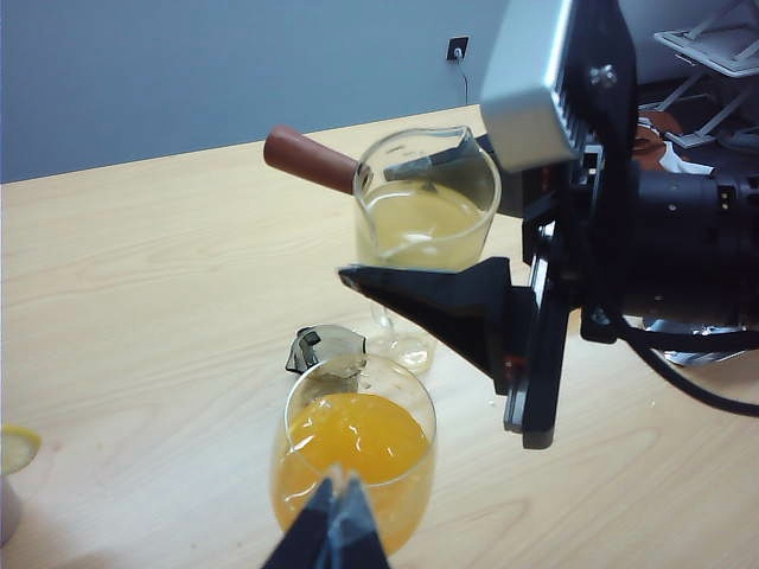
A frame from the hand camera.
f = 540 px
The pineapple juice at column 420, row 221 — how wide is it in reality? In cm, please. Number only.
5.0
